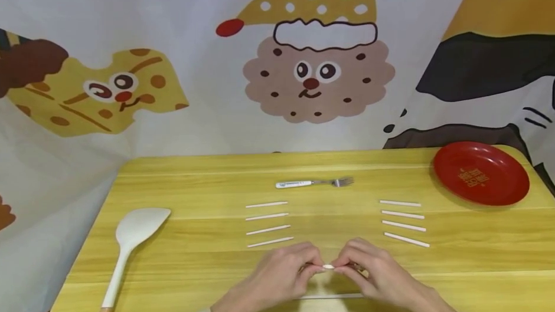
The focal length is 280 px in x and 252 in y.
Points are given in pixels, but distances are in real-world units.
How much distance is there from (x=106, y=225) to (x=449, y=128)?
813mm

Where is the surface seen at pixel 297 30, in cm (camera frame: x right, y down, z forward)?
(3.1, -20.7, 43.4)

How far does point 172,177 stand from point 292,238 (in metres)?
0.337

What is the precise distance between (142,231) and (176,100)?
0.291 meters

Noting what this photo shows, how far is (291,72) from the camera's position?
499 mm

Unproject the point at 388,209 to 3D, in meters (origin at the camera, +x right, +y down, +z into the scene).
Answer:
(0.241, 0.129, 0.572)

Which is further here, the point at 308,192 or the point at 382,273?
the point at 308,192

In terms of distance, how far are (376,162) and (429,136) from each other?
153 mm

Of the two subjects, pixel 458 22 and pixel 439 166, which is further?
pixel 439 166

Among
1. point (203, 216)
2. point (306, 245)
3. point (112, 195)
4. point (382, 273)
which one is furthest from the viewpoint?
point (112, 195)

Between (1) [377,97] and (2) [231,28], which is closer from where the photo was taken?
(2) [231,28]

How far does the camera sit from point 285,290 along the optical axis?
1.167ft

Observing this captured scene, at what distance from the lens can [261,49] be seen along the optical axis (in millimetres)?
464

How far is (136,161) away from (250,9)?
21.48 inches

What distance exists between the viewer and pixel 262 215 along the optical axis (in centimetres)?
58.0

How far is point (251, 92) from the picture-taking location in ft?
1.778

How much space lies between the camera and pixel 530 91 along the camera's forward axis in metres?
0.583

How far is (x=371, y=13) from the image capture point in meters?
0.405

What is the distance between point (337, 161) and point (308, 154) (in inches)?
3.07

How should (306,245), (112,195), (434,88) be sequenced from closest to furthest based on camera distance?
(306,245), (434,88), (112,195)

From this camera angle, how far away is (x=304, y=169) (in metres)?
0.671

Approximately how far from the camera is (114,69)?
47.5cm

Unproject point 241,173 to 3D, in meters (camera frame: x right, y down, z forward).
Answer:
(-0.085, 0.047, 0.673)
